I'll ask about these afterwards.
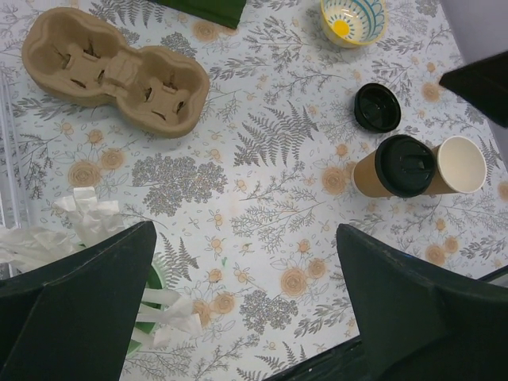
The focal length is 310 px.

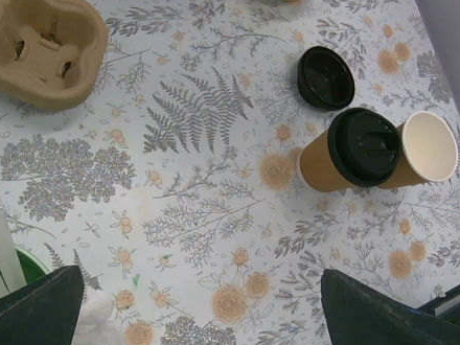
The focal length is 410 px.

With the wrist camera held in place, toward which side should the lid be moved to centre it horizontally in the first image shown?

left

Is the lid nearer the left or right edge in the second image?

right

